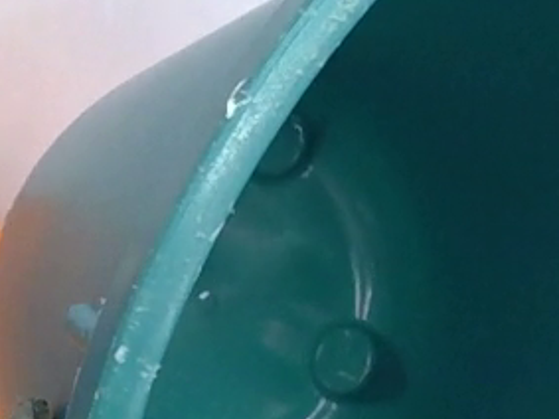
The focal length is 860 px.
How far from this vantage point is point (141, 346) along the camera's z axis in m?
0.091

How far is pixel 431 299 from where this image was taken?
0.248m

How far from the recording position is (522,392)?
0.244 meters

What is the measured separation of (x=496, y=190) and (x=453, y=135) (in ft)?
0.063

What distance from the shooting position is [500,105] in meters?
0.222

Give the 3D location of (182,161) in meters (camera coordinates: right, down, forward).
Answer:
(-0.011, -0.005, 0.095)

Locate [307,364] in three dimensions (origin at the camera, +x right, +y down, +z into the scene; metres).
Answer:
(0.007, 0.044, 0.246)

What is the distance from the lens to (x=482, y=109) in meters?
0.223

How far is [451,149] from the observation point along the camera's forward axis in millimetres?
232

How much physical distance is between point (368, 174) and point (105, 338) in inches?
6.20

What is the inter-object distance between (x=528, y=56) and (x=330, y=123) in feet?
0.161

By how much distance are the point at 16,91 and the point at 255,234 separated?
53.0cm

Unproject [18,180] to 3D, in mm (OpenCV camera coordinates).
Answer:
(-232, -27, 741)

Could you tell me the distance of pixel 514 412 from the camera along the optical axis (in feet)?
0.799

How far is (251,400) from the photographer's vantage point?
0.784 feet

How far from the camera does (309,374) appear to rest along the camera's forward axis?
0.808ft
